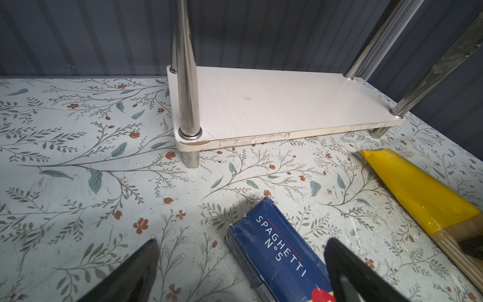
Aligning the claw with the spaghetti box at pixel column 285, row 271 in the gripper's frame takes 4.4 cm to the right and 8.5 cm down.
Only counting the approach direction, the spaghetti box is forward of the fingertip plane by 3.7 cm.
